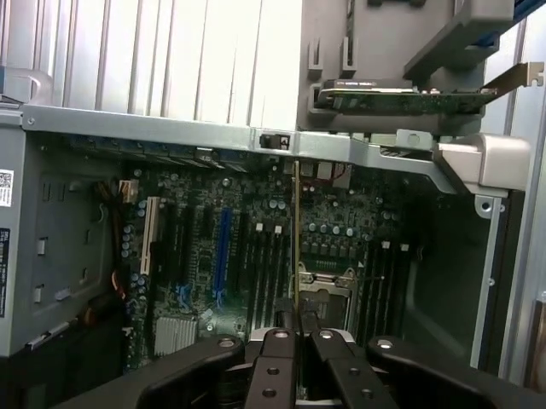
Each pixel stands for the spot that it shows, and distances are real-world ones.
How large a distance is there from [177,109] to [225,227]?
0.486 feet

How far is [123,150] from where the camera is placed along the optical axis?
26.9 cm

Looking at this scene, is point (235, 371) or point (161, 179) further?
point (161, 179)

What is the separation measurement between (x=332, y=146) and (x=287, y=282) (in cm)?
19.8

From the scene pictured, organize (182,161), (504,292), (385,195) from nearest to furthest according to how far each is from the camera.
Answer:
(504,292)
(182,161)
(385,195)

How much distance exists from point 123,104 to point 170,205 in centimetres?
13.3

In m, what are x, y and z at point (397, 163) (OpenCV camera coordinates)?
(0.089, -0.032, 0.237)

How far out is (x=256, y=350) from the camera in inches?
4.12

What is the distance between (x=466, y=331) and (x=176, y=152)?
0.835 ft

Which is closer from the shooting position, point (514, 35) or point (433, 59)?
point (433, 59)

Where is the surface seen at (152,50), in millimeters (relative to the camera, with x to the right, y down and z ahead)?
(-139, -184, 386)

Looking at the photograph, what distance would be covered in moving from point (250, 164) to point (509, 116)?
31.1 centimetres

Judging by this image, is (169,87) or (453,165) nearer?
(453,165)

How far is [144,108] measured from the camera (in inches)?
15.27

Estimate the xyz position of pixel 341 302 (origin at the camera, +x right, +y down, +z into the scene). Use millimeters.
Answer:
(78, 104, 373)

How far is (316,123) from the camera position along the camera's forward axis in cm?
38.1

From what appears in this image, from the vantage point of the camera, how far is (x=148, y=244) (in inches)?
14.43

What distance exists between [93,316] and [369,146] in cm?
29.0

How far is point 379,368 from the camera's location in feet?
0.319

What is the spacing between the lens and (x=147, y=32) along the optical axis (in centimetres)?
38.6

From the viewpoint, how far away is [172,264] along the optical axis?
37.9cm

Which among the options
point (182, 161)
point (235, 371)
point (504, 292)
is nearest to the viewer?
point (235, 371)

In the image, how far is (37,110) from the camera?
226 mm
